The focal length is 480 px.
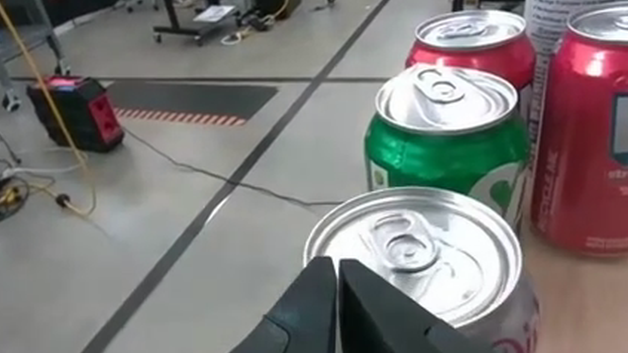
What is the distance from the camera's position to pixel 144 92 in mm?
3268

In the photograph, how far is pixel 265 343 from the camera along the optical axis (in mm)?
65

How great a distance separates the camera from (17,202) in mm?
2347

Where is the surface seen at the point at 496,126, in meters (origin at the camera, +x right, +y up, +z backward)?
(0.064, 0.017, -0.172)

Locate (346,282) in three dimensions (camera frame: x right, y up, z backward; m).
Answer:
(0.006, -0.020, -0.090)

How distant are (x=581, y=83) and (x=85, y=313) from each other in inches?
70.49

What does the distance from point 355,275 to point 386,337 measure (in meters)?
0.03

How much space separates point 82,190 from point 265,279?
1236 mm

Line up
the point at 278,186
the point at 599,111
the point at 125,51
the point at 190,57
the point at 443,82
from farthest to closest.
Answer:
1. the point at 125,51
2. the point at 190,57
3. the point at 278,186
4. the point at 599,111
5. the point at 443,82

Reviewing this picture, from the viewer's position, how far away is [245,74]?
3247 millimetres

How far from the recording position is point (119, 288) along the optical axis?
5.699ft

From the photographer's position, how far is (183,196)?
2.17 metres

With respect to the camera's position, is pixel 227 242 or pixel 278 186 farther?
pixel 278 186

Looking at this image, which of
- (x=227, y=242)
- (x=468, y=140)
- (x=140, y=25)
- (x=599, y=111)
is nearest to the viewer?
(x=468, y=140)

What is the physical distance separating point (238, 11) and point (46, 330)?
10.551 feet

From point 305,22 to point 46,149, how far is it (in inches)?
86.02

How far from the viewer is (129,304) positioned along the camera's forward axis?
165.8 cm

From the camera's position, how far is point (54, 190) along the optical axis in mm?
2391

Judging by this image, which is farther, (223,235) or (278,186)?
(278,186)

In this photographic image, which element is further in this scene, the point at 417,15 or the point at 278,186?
the point at 417,15

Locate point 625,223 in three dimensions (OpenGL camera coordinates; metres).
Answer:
(0.158, -0.024, -0.248)

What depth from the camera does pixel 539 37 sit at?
27.5 centimetres

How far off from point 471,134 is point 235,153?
2.29 m
